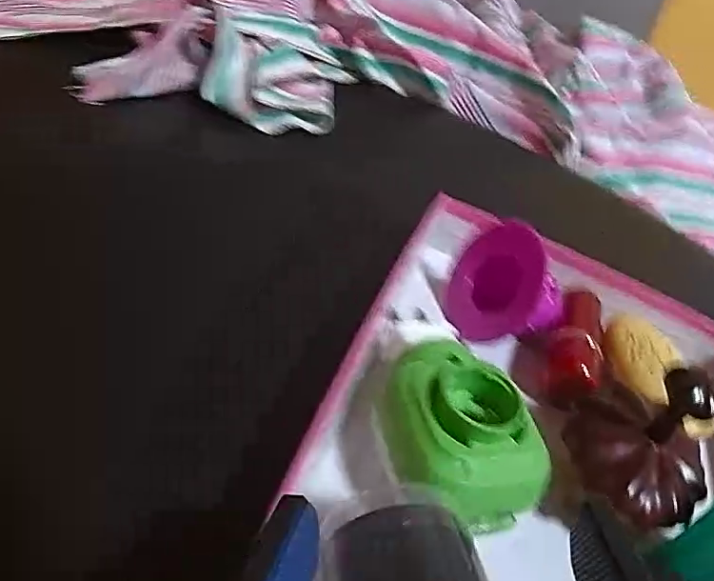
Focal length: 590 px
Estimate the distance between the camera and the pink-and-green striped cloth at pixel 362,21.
Roughly 45.8 centimeters.
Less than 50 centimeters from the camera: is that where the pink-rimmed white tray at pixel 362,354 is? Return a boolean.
True
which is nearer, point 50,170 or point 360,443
Point 360,443.
